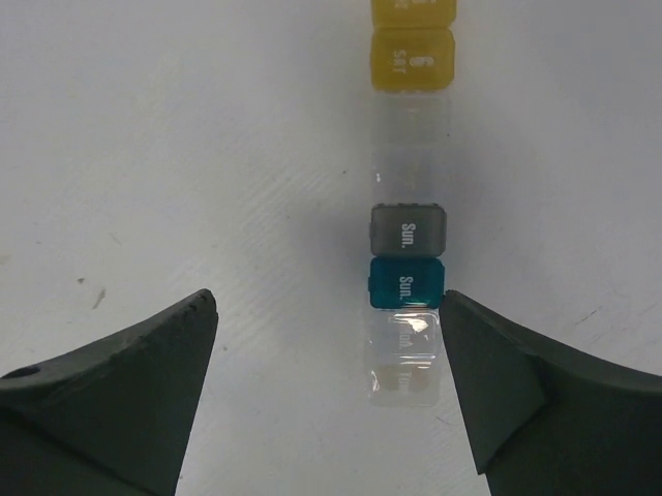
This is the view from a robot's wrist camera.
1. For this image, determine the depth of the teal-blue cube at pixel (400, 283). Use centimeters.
21.6 cm
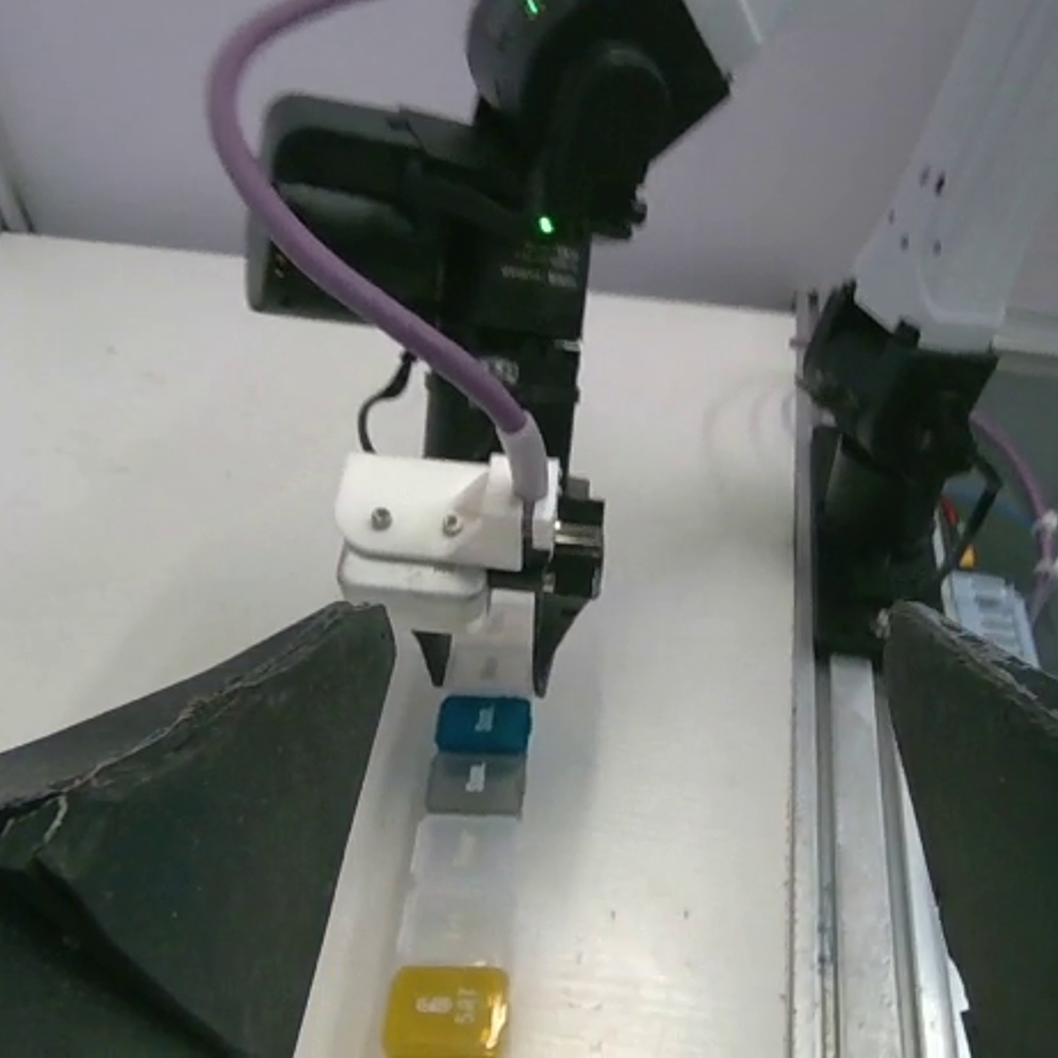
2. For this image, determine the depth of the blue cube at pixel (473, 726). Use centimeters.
37.5 cm
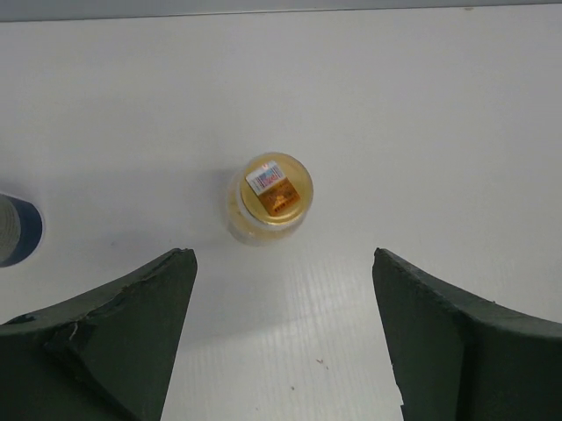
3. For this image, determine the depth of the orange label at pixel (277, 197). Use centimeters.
17.0 cm
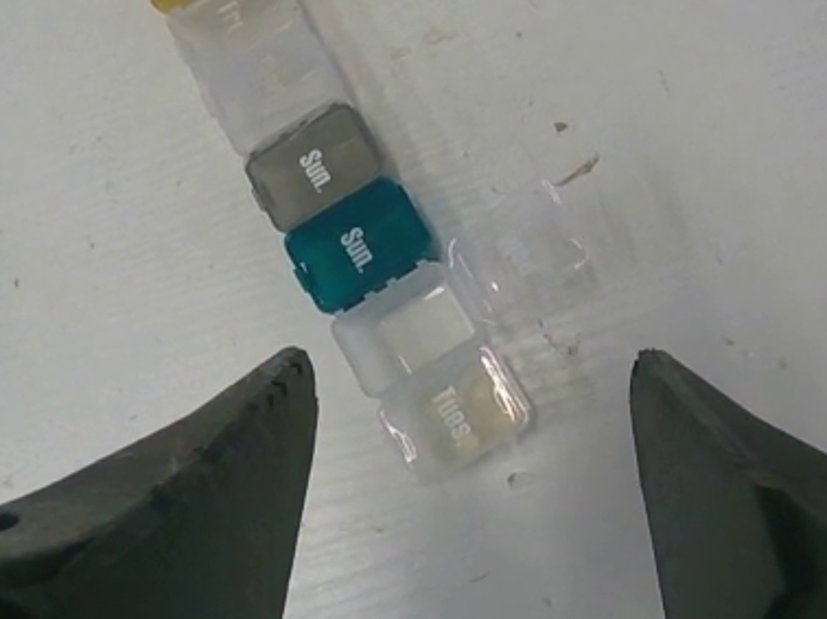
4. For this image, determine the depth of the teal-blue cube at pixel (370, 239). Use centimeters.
25.2 cm
